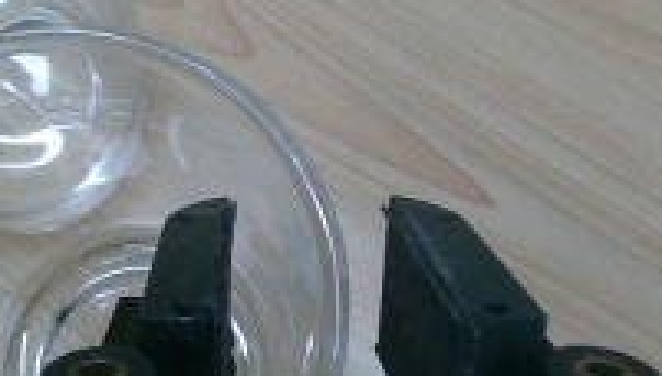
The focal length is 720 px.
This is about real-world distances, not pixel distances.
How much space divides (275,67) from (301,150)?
0.085 feet

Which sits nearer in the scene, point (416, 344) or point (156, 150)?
point (416, 344)

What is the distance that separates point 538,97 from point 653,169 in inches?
1.29

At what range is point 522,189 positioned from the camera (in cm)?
18.2

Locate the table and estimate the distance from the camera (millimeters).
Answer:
(620,28), 201 millimeters

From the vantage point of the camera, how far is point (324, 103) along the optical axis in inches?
7.35

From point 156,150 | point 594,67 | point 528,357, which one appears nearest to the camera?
point 528,357

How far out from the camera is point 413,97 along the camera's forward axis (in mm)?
189

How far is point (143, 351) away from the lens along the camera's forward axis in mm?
73

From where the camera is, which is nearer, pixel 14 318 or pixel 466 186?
pixel 14 318

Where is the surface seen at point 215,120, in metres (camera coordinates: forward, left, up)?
(0.181, 0.030, 0.017)

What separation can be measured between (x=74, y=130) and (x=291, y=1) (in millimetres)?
71

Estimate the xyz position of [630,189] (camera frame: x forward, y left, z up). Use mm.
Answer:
(185, -73, -1)

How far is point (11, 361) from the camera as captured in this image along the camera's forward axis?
0.497 ft

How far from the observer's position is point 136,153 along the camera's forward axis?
0.559ft

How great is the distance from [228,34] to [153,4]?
0.02 m

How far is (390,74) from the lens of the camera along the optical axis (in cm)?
19.1

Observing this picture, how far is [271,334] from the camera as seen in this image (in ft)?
0.53
